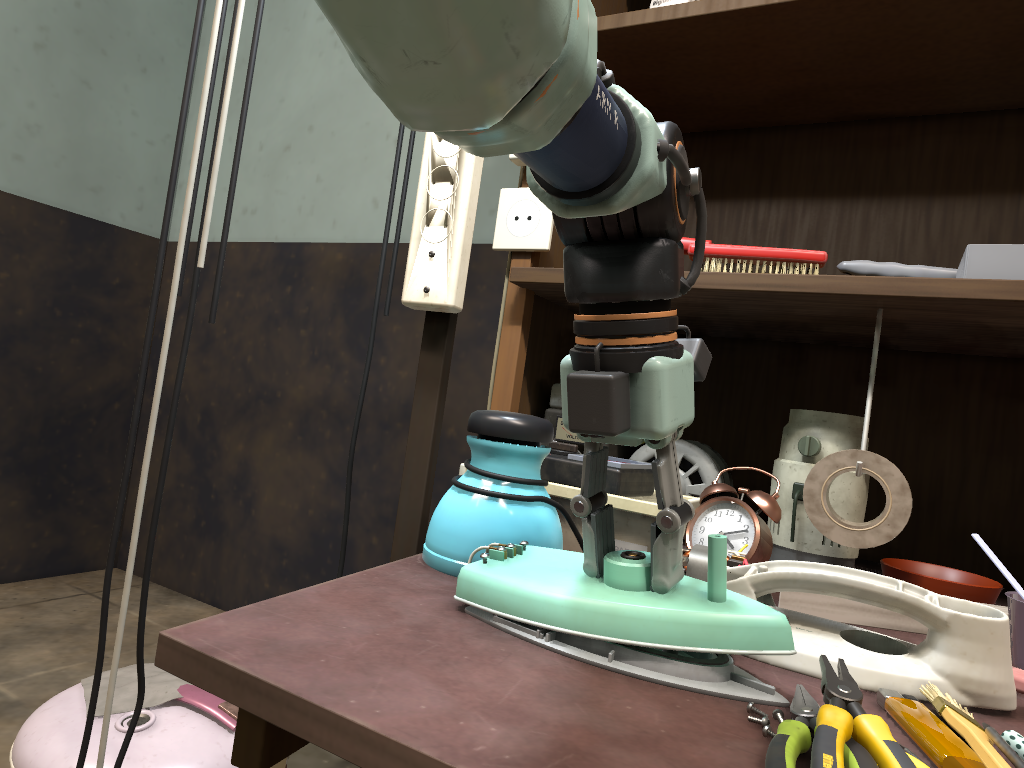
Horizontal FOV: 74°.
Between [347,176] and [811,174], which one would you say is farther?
[347,176]

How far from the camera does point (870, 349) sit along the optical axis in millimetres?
986

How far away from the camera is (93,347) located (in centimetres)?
193.0

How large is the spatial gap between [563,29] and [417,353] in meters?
1.42

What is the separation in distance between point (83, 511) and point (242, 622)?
190.5 centimetres

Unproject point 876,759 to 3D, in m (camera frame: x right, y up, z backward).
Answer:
(0.154, -0.159, -0.290)

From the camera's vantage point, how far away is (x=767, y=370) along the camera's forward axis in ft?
3.45

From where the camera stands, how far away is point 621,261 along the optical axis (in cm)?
39.0

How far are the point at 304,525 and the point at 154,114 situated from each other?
1.30 meters

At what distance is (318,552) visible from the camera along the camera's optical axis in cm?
168.5

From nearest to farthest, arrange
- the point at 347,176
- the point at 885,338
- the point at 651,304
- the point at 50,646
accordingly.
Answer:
the point at 651,304 → the point at 885,338 → the point at 50,646 → the point at 347,176

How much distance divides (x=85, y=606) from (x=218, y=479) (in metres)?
0.43

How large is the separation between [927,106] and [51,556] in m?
2.25

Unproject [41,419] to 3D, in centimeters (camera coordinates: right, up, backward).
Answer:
(-126.0, -9.5, -183.1)

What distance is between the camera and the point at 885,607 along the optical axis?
1.461 ft

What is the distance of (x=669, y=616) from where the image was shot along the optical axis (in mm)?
395

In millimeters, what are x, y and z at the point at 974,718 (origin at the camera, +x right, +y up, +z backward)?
(273, -198, -404)

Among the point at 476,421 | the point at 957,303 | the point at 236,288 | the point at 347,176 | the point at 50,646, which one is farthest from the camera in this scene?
the point at 236,288

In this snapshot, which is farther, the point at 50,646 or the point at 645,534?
the point at 50,646

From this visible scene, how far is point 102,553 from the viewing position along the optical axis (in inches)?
79.34

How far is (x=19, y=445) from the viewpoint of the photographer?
179.2cm

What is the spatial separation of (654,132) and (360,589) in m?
0.36

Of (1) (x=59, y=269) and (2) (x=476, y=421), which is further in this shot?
(1) (x=59, y=269)
